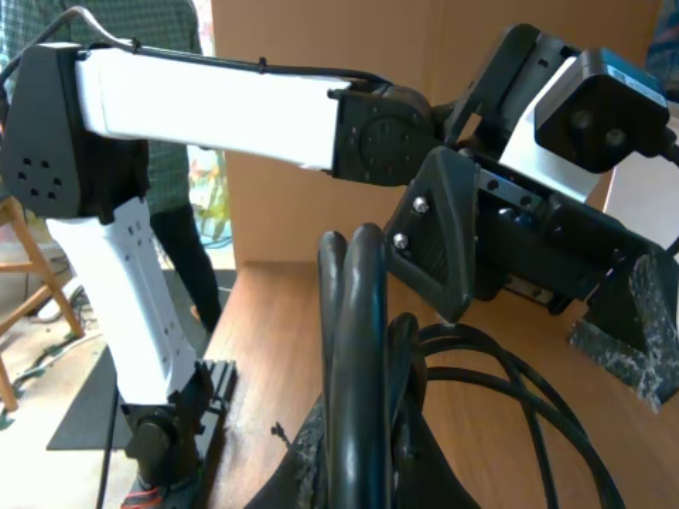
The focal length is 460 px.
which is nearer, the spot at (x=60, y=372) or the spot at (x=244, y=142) spot at (x=244, y=142)
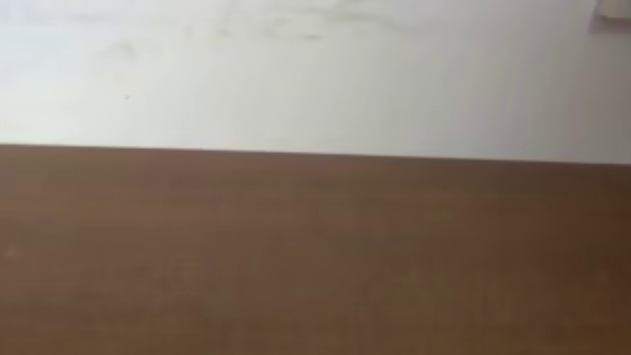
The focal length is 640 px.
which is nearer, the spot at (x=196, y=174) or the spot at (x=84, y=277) spot at (x=84, y=277)
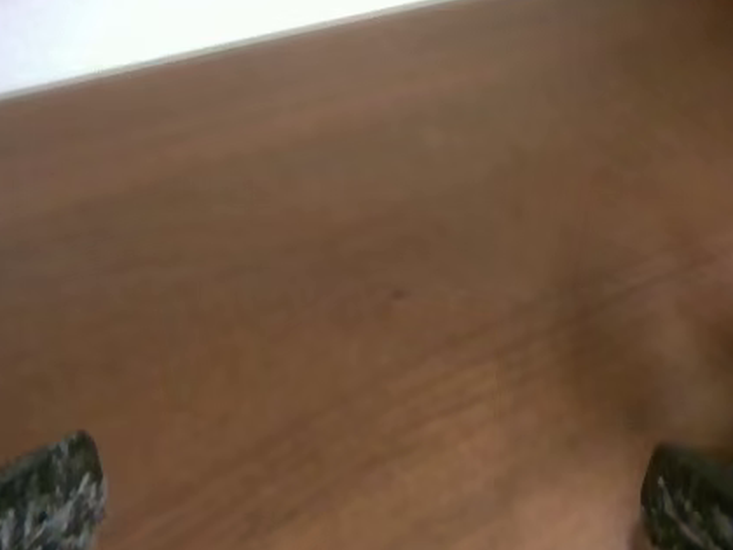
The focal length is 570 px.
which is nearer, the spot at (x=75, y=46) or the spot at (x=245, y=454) spot at (x=245, y=454)
